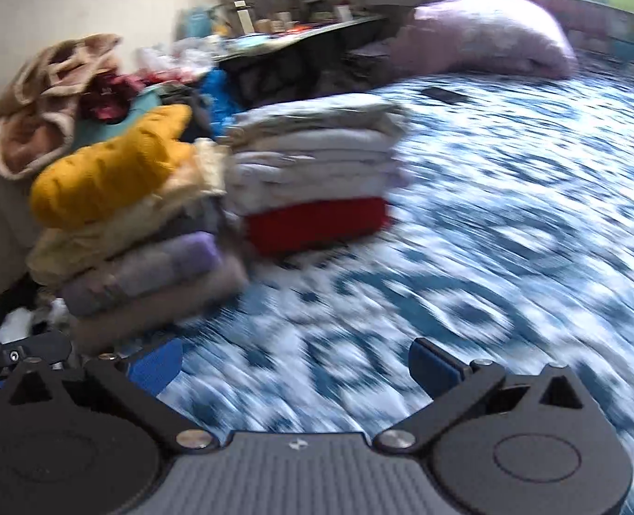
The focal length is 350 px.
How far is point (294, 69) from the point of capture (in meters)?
1.933

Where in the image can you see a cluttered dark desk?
(300, 32)

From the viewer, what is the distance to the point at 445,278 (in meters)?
0.373

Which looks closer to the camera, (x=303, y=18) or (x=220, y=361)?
(x=220, y=361)

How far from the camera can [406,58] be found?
1174 millimetres

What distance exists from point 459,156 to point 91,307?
0.639 m

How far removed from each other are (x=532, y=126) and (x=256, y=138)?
62.6cm

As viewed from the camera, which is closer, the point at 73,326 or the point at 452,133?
the point at 73,326

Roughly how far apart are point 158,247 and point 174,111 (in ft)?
0.593

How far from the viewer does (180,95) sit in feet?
3.510

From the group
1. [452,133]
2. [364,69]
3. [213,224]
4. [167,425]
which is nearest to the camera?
[167,425]

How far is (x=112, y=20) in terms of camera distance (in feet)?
3.569

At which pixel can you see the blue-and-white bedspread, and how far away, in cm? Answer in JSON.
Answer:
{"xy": [486, 245], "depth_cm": 39.7}

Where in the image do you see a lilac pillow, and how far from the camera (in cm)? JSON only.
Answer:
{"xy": [486, 36], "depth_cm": 88.6}

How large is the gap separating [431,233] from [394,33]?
161.1 centimetres

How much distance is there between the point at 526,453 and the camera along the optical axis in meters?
0.047

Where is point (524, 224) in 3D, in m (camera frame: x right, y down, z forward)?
(0.283, -0.044, 0.410)

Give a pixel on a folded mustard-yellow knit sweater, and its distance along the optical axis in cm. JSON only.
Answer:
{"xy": [110, 171], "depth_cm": 30.0}

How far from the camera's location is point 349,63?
1.541m

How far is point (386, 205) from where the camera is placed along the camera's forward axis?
45.6 centimetres

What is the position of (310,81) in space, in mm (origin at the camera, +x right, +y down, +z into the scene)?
(-28, -1058, 1887)
